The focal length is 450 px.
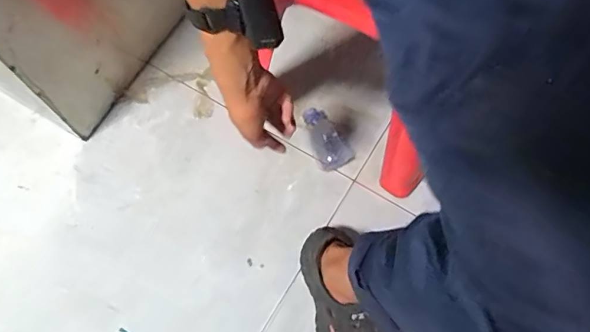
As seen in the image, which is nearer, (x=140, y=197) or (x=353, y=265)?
(x=353, y=265)

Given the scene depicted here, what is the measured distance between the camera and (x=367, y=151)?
879 millimetres

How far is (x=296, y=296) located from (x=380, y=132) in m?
0.348

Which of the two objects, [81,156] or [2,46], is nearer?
[2,46]

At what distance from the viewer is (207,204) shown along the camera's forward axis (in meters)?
0.854

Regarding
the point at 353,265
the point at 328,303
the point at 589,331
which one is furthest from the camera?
the point at 328,303

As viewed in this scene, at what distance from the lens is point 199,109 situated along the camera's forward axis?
894 millimetres

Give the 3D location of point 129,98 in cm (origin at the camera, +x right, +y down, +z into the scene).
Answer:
(-34.2, -14.0, 91.4)

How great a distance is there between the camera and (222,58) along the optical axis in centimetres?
49.6

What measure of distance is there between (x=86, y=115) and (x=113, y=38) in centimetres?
15.2

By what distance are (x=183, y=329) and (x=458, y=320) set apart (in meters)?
0.545

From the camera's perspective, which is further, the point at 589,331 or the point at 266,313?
the point at 266,313

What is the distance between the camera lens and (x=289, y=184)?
86.3 cm

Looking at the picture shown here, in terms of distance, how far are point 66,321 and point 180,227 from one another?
245 millimetres

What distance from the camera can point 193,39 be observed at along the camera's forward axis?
0.947 m

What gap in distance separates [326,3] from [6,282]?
0.719 meters

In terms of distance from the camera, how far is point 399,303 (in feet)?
1.391

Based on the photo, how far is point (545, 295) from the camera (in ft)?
1.001

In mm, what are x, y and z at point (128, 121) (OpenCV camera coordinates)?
(-336, -90, 895)

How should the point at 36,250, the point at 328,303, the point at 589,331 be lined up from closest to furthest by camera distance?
the point at 589,331 < the point at 328,303 < the point at 36,250

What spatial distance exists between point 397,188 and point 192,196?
0.383 m

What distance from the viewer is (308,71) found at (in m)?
0.933

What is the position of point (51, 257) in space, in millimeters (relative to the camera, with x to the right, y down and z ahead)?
(-442, 166, 793)
